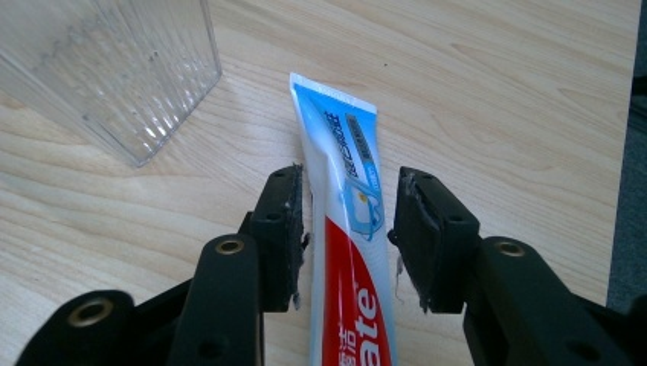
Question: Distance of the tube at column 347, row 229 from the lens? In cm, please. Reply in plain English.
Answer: Depth: 13.1 cm.

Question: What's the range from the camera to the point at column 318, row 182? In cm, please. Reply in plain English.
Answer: 14.8 cm from the camera.

